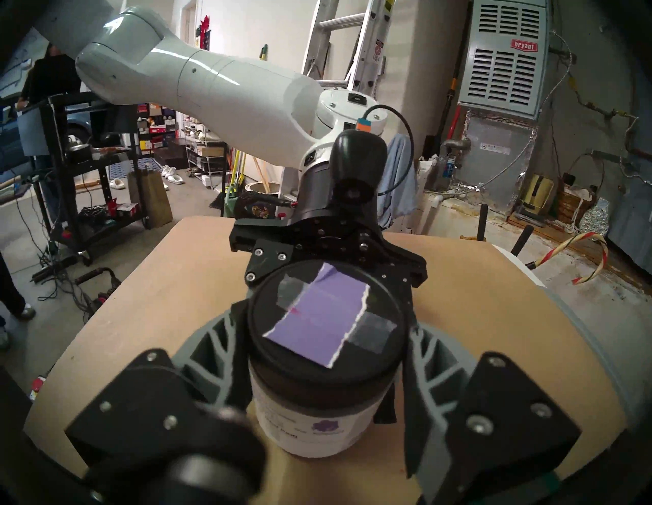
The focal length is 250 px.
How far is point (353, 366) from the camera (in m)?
0.086
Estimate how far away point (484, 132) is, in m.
1.126
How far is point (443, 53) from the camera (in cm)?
124.0
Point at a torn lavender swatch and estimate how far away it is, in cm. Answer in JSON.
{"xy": [317, 320], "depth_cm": 10.0}
